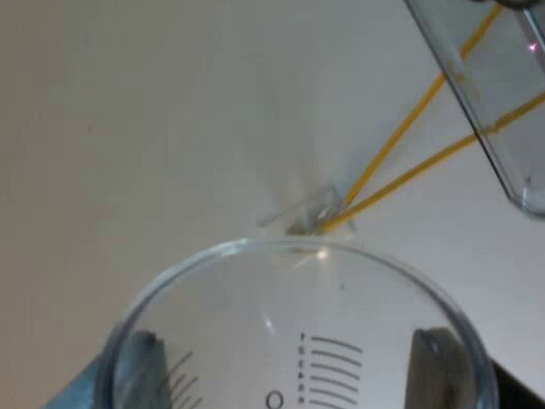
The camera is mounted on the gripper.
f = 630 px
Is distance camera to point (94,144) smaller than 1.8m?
Yes

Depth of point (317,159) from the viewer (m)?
I'd say 0.802m.

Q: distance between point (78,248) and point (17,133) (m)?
I'd say 0.157m.

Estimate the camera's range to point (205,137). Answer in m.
It's 0.794m away.

